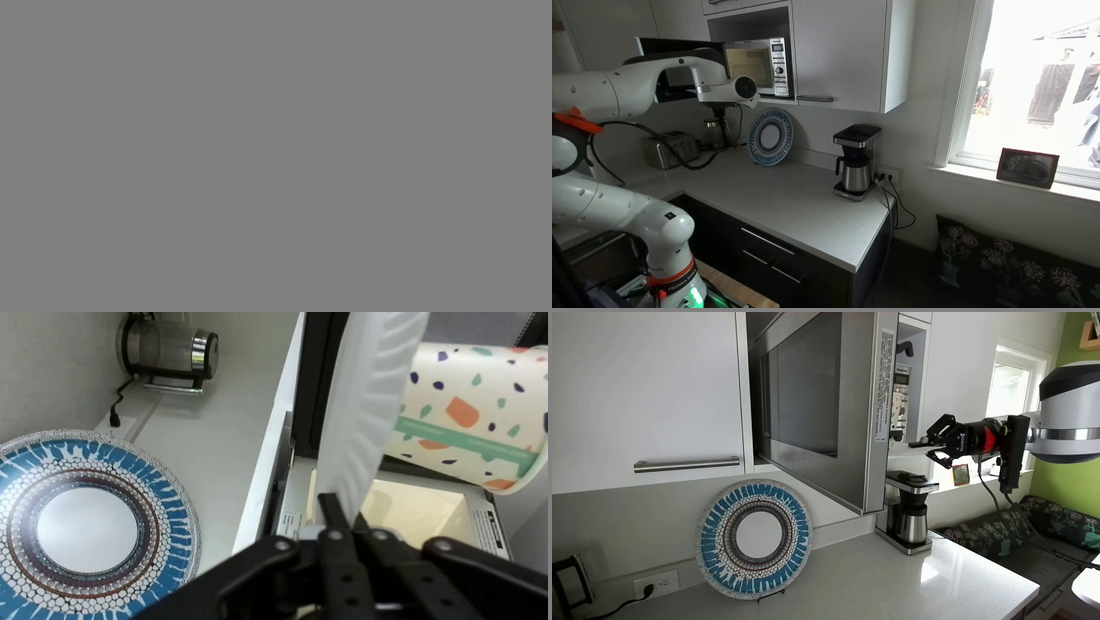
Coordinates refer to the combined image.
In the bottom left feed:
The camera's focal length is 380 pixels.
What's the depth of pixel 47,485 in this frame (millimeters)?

About 691mm.

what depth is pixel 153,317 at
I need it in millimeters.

About 1144mm.

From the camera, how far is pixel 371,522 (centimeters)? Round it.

About 57cm.

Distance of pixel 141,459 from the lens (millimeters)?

About 829mm.

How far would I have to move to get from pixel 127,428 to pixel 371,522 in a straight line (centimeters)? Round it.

About 71cm.

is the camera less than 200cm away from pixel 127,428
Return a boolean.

True

